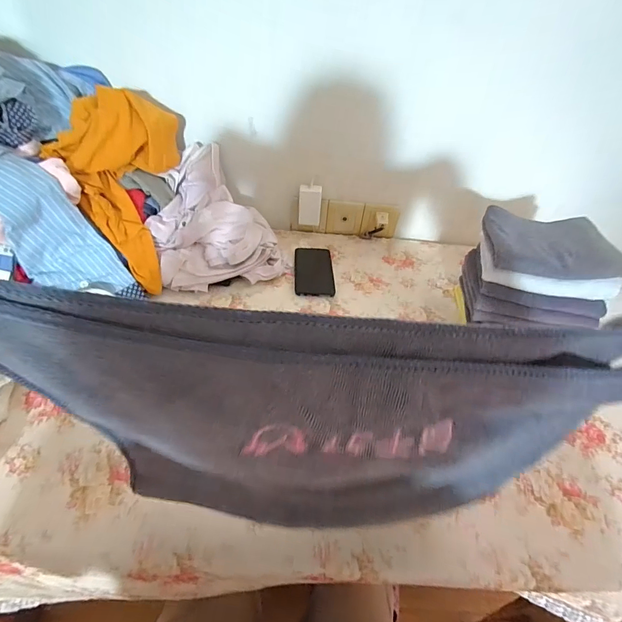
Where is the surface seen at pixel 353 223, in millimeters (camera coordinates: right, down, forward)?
(103, -212, 865)

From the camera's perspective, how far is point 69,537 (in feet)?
1.207

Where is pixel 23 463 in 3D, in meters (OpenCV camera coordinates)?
(-0.337, 0.179, 0.417)

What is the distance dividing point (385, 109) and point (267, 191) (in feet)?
0.996

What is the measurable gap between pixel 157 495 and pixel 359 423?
29.1 centimetres

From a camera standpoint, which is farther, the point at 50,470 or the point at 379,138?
the point at 379,138

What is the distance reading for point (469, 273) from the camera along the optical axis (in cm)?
66.0

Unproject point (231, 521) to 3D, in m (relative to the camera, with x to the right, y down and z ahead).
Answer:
(-0.086, 0.230, 0.387)

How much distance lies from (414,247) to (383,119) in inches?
11.28

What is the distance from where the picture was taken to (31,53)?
671 mm

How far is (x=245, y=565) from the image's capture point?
0.379 meters

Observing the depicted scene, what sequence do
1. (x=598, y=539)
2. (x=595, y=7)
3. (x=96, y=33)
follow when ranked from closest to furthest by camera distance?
(x=598, y=539), (x=595, y=7), (x=96, y=33)

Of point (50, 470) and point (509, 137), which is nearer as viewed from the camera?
point (50, 470)

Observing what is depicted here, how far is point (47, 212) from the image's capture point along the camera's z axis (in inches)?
20.79

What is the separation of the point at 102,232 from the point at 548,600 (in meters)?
0.932

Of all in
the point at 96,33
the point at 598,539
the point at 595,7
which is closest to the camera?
the point at 598,539

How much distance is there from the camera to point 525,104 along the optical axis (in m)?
0.651

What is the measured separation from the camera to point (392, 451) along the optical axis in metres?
0.173

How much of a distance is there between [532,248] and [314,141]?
490 millimetres

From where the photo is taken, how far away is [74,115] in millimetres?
582

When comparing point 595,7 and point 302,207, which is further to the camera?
point 302,207

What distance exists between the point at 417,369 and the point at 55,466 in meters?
0.462

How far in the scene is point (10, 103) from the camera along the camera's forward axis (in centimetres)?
53.8
